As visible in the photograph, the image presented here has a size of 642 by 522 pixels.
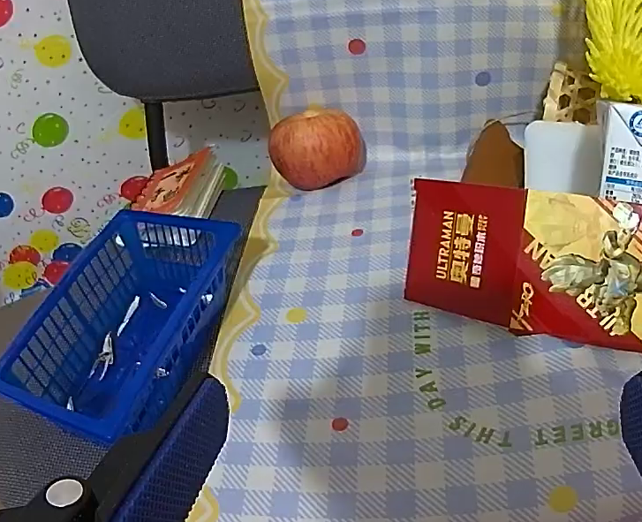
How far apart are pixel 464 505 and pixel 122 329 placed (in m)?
0.26

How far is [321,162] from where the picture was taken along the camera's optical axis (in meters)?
0.45

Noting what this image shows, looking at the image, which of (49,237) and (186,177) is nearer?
(186,177)

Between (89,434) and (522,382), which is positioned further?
(522,382)

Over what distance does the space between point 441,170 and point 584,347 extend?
0.24 m

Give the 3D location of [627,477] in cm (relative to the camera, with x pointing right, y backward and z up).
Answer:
(15.1, -23.1, -11.5)

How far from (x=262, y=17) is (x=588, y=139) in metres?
0.29

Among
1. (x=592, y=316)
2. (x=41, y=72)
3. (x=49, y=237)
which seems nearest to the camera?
(x=592, y=316)

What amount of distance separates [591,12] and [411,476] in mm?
310

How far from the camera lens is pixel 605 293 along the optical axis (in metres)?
0.27

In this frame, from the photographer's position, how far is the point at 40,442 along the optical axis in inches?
12.46

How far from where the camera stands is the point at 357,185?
1.557 feet

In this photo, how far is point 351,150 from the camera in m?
0.46

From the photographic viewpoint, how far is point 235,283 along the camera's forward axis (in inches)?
16.01

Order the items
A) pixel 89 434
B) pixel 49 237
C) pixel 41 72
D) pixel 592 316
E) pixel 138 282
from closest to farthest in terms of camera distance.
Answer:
pixel 89 434 < pixel 592 316 < pixel 138 282 < pixel 41 72 < pixel 49 237

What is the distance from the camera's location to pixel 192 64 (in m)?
0.47

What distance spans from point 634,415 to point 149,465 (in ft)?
0.30

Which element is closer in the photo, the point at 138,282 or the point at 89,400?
the point at 89,400

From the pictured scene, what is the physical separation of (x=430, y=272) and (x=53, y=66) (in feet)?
1.65

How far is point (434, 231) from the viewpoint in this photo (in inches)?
12.98

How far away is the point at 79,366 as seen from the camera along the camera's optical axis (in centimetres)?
34.3

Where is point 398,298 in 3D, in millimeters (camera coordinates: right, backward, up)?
(51, -357, -25)

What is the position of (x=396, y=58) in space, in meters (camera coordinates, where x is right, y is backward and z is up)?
(0.062, -0.448, 0.176)
